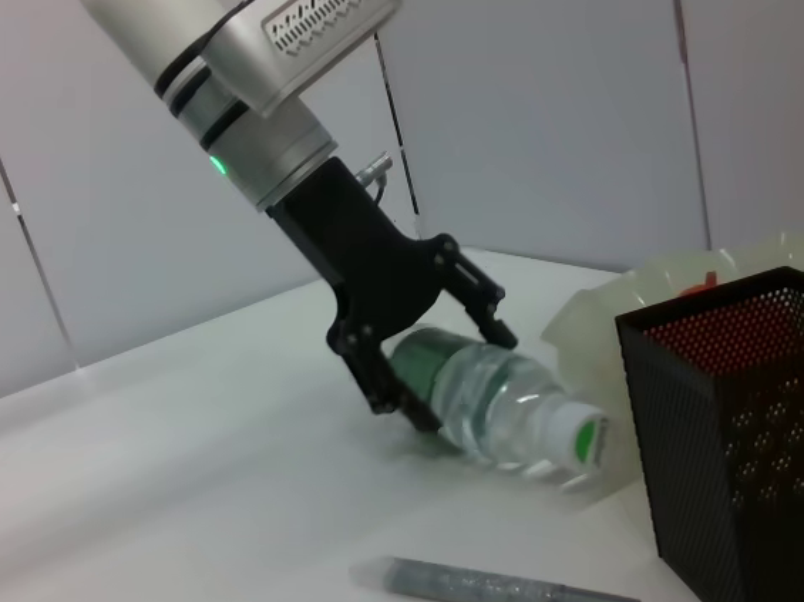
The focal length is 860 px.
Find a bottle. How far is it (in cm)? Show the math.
Location: (501, 409)
Opposite edges: (473, 455), (515, 353)
Apparent size = √((515 - 473)² + (455 - 353)²) = 110 px
Real size ≈ 6.2 cm
Depth = focal length · real size / apparent size = 860 · 6.2 / 110 = 48.5 cm
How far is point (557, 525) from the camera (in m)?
0.413
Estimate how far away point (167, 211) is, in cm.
87.9
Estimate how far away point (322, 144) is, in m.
0.434
